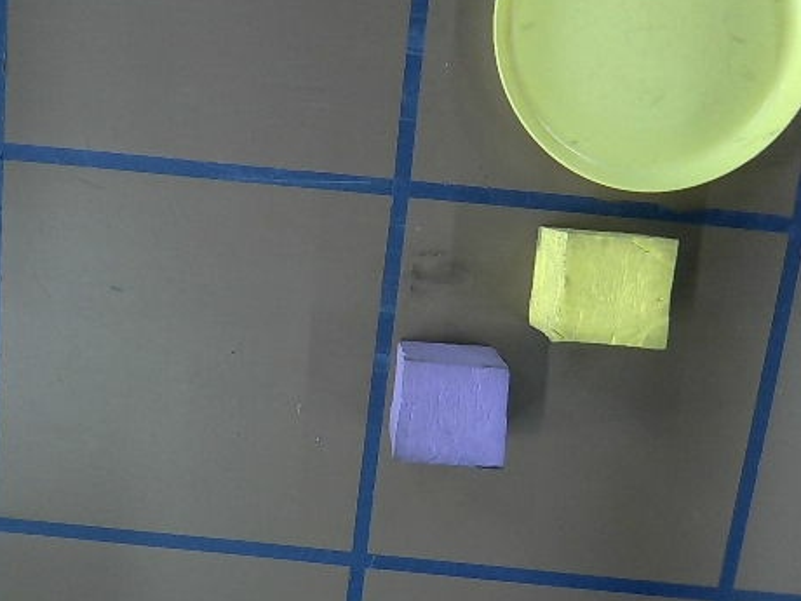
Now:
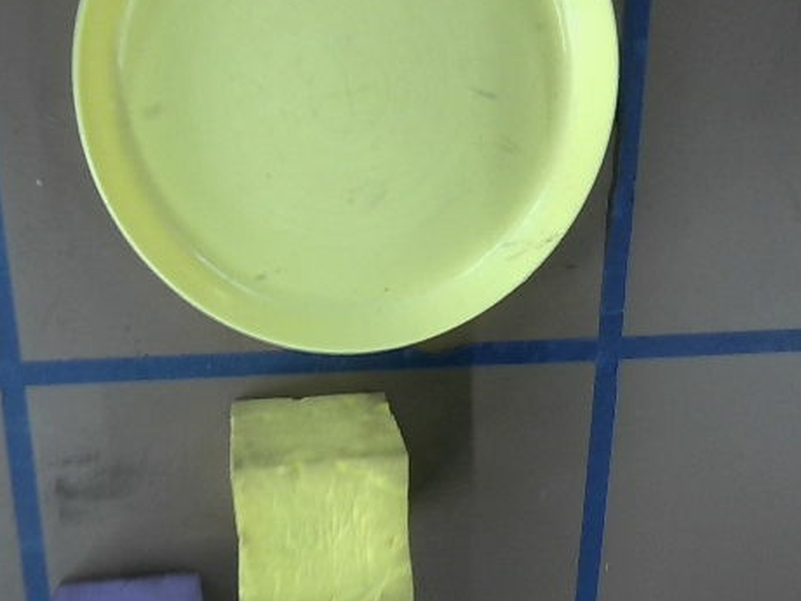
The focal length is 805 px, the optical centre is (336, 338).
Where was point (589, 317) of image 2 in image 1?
[787, 201]
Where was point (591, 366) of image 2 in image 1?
[785, 236]
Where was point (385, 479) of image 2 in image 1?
[662, 255]
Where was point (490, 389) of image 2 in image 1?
[713, 242]
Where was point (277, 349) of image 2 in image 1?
[579, 191]
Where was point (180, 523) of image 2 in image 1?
[487, 309]
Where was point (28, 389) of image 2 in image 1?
[410, 199]
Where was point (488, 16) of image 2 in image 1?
out of view
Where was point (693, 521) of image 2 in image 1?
out of view
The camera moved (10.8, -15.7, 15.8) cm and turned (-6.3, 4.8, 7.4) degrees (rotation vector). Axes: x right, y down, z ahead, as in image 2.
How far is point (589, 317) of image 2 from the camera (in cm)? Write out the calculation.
Same point in image 1: (787, 201)
Lens distortion: small
With the camera's turn undone = (787, 201) rotated by (6.3, -4.8, -7.4) degrees = (687, 63)
Disparity in y = 63 - 317 = -254 px
Pixels from centre = 63 - 338 = -275 px
Depth = (focal length * move down - pixels from centre * move ahead) / disparity = (805 * (-15.7) - (-275) * 15.8) / (-254) = (-12638.5 - (-4345)) / (-254) = -8293.5 / (-254) = 32.7 cm
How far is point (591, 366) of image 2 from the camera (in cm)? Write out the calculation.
Same point in image 1: (785, 236)
Lens distortion: small
With the camera's turn undone = (785, 236) rotated by (6.3, -4.8, -7.4) degrees = (688, 99)
Disparity in y = 99 - 366 = -267 px
Pixels from centre = 99 - 338 = -239 px
Depth = (focal length * move down - pixels from centre * move ahead) / disparity = (805 * (-15.7) - (-239) * 15.8) / (-267) = (-12638.5 - (-3776.2)) / (-267) = -8862.3 / (-267) = 33.2 cm
